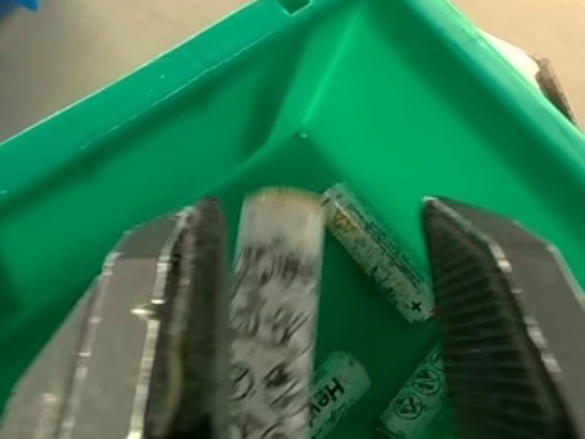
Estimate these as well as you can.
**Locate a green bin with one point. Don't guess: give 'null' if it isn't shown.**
(28,240)

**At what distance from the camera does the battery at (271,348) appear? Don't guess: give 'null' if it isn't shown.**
Maybe 169 mm.

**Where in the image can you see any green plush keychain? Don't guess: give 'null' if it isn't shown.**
null

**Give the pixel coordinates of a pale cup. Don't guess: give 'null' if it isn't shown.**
null

